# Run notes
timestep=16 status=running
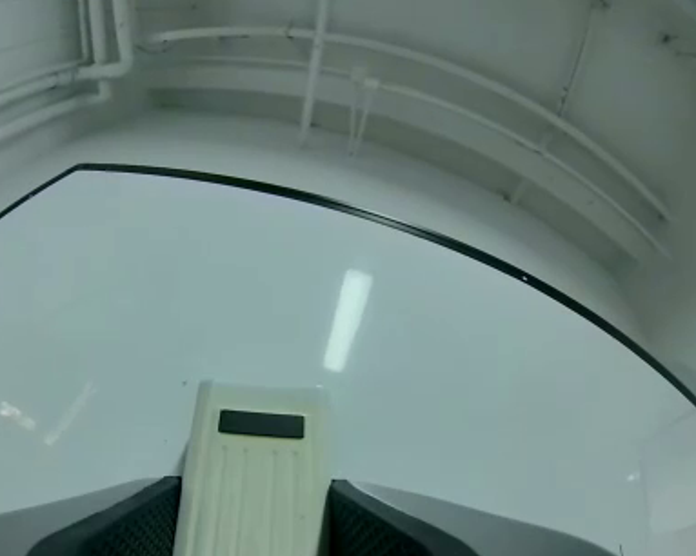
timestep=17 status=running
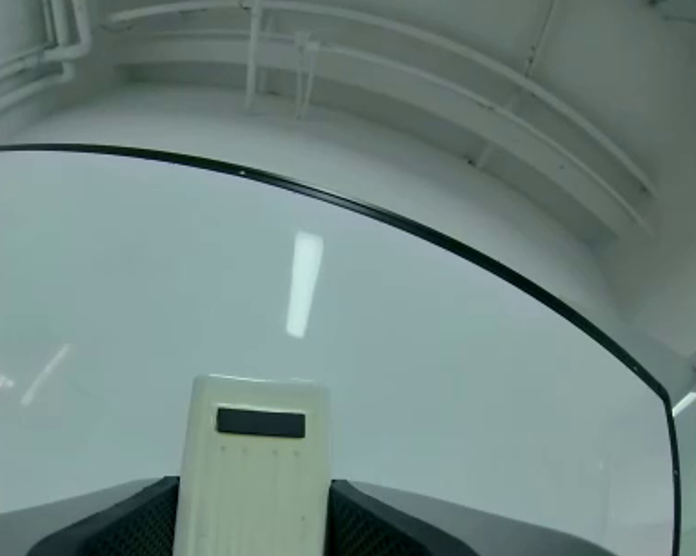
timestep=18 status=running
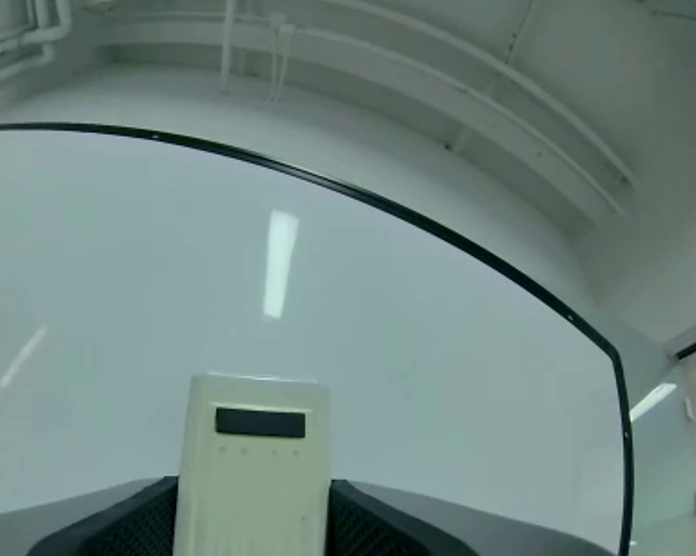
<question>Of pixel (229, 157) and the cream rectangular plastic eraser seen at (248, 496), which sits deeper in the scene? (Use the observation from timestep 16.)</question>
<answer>pixel (229, 157)</answer>
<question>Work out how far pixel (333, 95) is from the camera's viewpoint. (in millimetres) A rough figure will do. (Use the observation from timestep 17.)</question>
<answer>1710</answer>
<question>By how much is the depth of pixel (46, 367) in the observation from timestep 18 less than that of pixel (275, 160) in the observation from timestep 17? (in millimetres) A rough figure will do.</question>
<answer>990</answer>
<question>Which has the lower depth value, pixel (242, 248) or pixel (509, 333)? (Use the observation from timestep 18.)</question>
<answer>pixel (242, 248)</answer>
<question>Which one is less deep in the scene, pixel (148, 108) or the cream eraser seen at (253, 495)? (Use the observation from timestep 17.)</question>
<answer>cream eraser seen at (253, 495)</answer>
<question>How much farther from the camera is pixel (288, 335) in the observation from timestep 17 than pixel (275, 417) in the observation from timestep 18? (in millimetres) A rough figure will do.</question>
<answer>61</answer>
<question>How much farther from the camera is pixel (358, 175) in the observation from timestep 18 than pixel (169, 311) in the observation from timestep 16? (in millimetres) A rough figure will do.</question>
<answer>982</answer>
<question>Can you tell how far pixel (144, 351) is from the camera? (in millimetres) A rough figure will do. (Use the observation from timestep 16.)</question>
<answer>122</answer>
